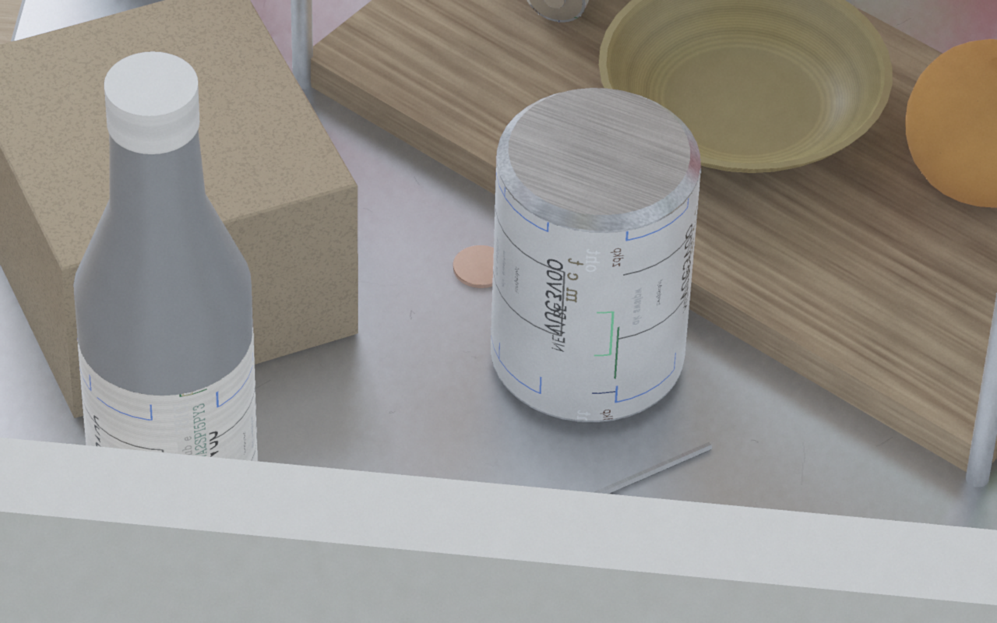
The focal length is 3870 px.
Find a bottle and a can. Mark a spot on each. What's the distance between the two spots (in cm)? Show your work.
Bottle: pixel (163, 283), depth ≈ 127.8 cm
Can: pixel (593, 253), depth ≈ 138.5 cm
Difference in the image plane ≈ 14.5 cm
Depth difference = 138.5 − 127.8 = 10.7 cm
Total distance = √(difference in the image plane² + depth difference²) = √(14.5² + 10.7²) = 18.0 cm
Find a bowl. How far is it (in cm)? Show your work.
Pixel: (753, 75)
Edge pixels: (604, 86), (891, 86)
Span in pixels = 891 − 604 = 287 px
True span ≈ 11.4 cm
Distance from the camera = focal length × true span ÷ span in pixels = 3870 × 11.4 ÷ 287 = 153.7 cm
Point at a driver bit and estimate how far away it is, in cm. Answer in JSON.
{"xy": [655, 469], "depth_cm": 143.7}
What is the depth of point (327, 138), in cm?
144.2
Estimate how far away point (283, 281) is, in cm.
144.6
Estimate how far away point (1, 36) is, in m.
2.903
